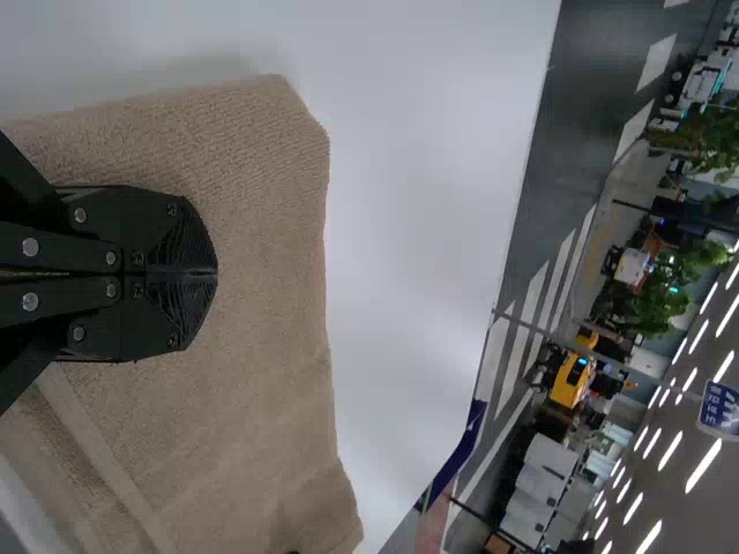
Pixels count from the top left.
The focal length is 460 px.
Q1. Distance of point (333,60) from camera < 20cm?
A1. no

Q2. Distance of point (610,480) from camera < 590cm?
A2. no

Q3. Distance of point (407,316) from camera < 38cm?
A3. no

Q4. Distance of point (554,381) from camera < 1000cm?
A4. yes

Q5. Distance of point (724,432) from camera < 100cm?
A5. no

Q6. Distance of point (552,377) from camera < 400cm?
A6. no

